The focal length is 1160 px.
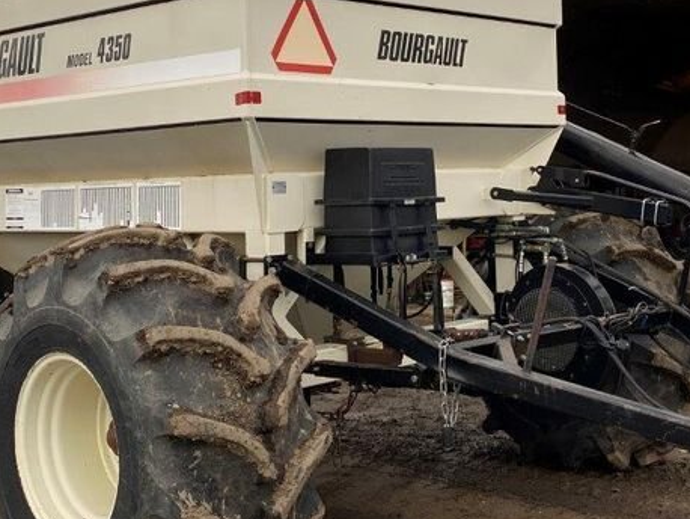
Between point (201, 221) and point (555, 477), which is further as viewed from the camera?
point (555, 477)

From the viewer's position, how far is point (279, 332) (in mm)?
4013

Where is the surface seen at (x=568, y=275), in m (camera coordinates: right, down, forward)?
(1.04, 0.08, 5.36)

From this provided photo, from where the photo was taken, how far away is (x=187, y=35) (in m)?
4.38

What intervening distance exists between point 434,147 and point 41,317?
177 centimetres

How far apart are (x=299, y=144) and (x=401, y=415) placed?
12.0ft

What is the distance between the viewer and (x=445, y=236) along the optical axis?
5484 mm

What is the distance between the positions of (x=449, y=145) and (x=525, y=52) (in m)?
0.65

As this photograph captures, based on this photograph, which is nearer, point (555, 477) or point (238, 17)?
point (238, 17)

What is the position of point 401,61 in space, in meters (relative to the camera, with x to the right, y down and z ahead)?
(0.23, -0.82, 4.75)

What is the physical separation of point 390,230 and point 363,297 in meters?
0.30

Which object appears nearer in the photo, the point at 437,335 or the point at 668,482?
the point at 437,335

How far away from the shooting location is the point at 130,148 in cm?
479

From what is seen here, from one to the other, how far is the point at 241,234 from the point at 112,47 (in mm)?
932

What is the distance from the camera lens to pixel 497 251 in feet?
18.8

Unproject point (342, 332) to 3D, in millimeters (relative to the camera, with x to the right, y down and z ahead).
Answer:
(-5, 331, 5450)

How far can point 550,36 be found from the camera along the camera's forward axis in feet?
17.9

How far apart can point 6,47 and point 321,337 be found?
192 cm

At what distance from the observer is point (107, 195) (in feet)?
16.5

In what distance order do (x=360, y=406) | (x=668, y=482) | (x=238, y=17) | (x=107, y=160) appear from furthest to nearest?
(x=360, y=406), (x=668, y=482), (x=107, y=160), (x=238, y=17)

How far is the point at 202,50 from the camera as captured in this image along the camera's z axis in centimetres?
432

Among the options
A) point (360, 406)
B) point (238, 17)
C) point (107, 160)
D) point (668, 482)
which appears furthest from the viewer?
point (360, 406)

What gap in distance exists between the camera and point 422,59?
484 cm
